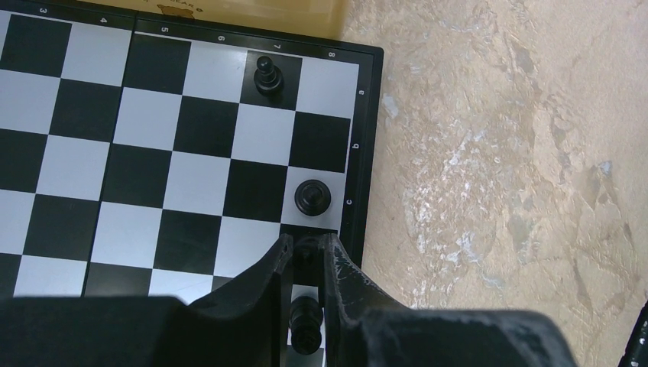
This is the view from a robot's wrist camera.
How far would the fingers have to move in a straight line to touch the board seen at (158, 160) (inches)? Return JSON.
Answer: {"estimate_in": 3.8}
How far should the hand move laterally to line up with the pawn seen at (268, 76) (inches)? Return JSON. Use signs: + is right.
Answer: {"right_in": -0.9}
How far in front of the tool tip does the pawn seen at (268, 76) sit along the gripper's axis, ignoring sideways offset (inches)? Return JSON.
Answer: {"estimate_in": 3.1}
